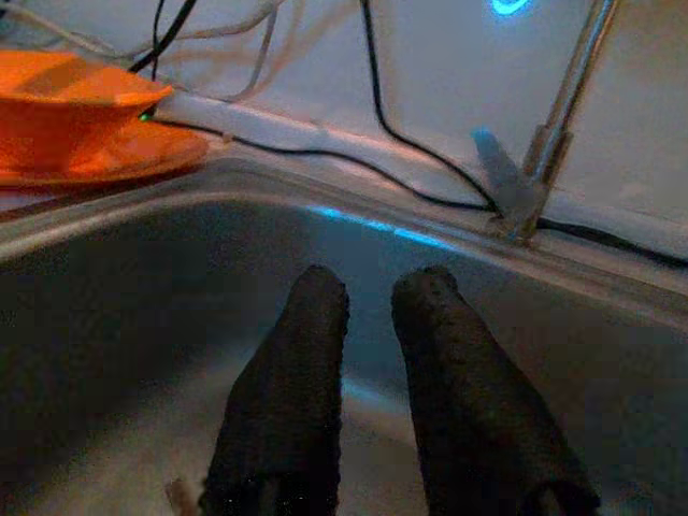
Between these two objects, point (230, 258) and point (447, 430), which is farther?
point (230, 258)

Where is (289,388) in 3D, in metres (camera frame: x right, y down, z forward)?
(-0.008, 0.019, 0.062)

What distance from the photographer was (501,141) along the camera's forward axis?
14.83 inches

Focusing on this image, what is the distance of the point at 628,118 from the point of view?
0.34m

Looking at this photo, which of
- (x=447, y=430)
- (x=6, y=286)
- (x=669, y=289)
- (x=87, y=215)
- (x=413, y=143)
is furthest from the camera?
(x=413, y=143)

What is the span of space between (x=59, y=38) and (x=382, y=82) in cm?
39.3

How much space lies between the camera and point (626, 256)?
1.182ft

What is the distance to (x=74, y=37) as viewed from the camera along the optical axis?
1.590 feet

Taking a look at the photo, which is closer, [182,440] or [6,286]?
[6,286]

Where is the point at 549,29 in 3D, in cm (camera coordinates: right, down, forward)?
(16.0, -17.4, 33.1)

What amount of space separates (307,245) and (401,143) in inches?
5.48

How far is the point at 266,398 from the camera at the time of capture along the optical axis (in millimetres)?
60

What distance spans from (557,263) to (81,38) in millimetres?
551

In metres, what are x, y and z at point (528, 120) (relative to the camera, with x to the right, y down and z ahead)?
(0.156, -0.113, 0.362)

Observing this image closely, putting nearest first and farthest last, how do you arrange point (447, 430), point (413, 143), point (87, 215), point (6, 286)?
point (447, 430), point (6, 286), point (87, 215), point (413, 143)

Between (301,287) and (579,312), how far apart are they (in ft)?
0.94

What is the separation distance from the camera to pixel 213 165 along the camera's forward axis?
0.38m

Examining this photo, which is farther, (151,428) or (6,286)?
(151,428)

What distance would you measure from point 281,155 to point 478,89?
196 millimetres

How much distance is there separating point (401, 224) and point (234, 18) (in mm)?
263

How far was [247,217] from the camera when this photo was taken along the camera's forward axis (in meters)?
0.34

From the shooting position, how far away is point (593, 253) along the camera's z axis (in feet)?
1.17

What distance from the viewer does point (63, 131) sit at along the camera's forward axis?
0.26 meters
